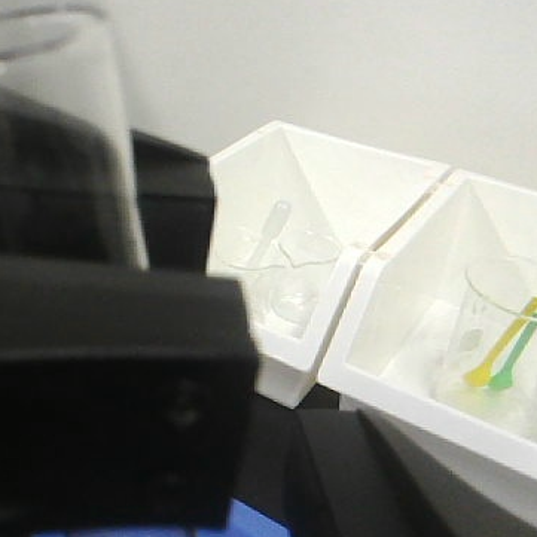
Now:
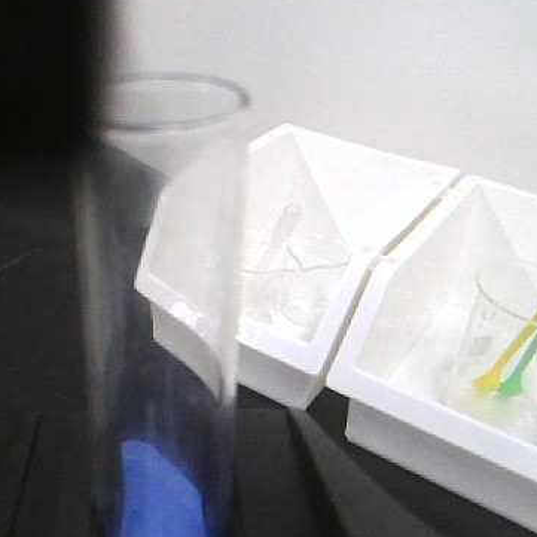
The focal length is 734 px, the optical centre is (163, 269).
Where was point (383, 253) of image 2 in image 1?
[372, 249]
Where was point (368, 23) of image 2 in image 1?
[356, 19]
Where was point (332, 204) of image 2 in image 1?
[323, 200]
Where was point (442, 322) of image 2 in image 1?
[433, 316]
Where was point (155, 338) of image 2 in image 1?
moved
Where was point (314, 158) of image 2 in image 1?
[304, 154]
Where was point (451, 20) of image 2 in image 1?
[439, 15]
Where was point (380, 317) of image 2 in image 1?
[370, 312]
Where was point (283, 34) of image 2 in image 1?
[272, 31]
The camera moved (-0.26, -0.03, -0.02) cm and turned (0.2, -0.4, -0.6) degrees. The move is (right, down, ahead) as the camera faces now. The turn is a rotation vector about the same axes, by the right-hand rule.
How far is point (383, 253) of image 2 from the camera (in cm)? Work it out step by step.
Match in image 1: (372, 249)
Lens distortion: small
Without the rotation = (372, 249) rotated by (-0.2, 0.4, 0.6) degrees = (378, 254)
Shift in x = 378 - 383 = -5 px, too small to triangulate
Depth by eye ≈ 47.5 cm
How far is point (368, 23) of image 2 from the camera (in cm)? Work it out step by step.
Match in image 1: (356, 19)
Lens distortion: small
Without the rotation = (356, 19) rotated by (-0.2, 0.4, 0.6) degrees = (364, 23)
Shift in x = 364 - 368 = -4 px, too small to triangulate
Depth by eye ≈ 63.3 cm
